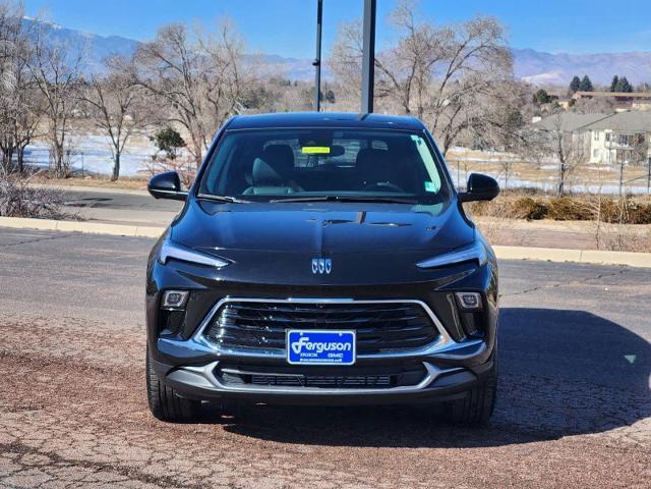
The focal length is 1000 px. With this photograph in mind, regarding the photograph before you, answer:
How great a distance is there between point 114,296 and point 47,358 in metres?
2.94

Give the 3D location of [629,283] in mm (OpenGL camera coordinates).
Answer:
(3570, -460, -11703)

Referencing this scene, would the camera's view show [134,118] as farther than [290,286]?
Yes

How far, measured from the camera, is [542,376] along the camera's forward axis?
6867 millimetres

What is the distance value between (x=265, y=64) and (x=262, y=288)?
48.2m

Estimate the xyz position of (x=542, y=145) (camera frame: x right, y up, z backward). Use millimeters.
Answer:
(10215, 4665, -46812)

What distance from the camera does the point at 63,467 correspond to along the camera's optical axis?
470 centimetres

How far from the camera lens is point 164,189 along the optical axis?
21.0ft

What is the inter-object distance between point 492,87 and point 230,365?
4123 cm

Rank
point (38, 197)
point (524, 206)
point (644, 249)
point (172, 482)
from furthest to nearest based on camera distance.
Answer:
point (524, 206) → point (38, 197) → point (644, 249) → point (172, 482)

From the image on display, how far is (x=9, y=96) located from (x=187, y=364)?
34.3 m

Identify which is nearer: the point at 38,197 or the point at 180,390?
the point at 180,390

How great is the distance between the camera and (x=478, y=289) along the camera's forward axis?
4.93 metres

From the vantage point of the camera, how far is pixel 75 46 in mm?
50875

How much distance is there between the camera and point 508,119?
44.6 m

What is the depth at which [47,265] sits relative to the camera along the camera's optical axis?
12.2 m

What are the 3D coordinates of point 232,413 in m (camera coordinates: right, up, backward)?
(-0.53, -0.96, -5.68)

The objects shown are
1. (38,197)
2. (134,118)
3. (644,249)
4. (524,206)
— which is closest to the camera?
(644,249)

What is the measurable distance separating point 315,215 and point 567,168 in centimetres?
3587

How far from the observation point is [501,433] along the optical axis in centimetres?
538

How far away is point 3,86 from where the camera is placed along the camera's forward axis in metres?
38.8

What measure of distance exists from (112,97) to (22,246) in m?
38.5

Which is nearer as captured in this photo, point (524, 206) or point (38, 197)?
point (38, 197)
